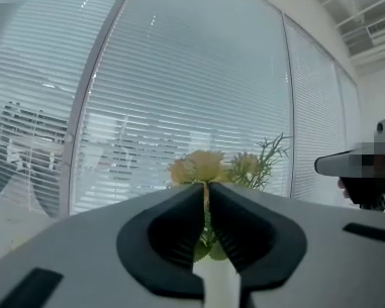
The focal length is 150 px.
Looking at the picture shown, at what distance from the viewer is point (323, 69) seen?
0.996m

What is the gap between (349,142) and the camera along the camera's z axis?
4.251ft

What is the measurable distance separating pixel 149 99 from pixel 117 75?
0.149 metres

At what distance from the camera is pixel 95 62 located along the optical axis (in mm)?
436

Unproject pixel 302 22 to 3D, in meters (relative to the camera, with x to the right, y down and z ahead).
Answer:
(1.034, -1.177, 0.856)

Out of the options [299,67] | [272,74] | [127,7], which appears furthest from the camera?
[299,67]

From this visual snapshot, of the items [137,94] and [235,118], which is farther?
[235,118]

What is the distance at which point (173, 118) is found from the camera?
564 millimetres

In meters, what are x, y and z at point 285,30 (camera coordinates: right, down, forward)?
(0.696, -0.890, 0.764)

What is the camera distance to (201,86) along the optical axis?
1.924ft

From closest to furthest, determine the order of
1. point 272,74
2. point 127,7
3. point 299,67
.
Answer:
point 127,7, point 272,74, point 299,67

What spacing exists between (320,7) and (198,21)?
7.564 feet

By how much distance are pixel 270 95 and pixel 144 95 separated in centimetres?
65.1

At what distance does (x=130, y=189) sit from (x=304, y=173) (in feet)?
3.369

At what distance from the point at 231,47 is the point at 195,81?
0.296 meters

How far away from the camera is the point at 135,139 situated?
0.526 m

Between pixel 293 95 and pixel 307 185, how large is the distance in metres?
0.638

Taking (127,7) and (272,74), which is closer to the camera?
(127,7)

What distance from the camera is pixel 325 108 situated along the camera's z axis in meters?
0.989

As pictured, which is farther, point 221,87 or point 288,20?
point 288,20

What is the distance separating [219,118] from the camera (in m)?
0.630

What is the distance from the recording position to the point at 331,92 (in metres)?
1.060

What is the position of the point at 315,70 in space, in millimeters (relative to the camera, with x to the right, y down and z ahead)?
(1065, -660, 929)
